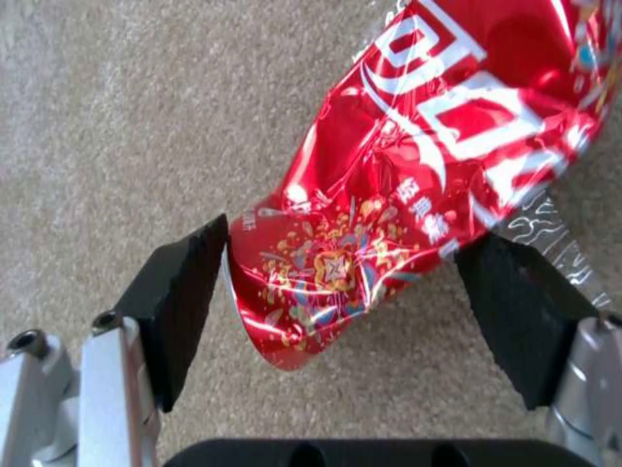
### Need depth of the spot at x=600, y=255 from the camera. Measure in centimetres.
Roughly 11.7 centimetres from the viewpoint.

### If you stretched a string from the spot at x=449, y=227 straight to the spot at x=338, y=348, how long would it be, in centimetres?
7.9 centimetres or so.

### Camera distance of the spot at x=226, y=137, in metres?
Maybe 0.194 metres.

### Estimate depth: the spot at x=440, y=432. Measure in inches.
Roughly 5.3 inches.

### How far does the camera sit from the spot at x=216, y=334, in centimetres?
Looks like 18.7 centimetres.

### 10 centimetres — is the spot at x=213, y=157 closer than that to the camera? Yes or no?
No

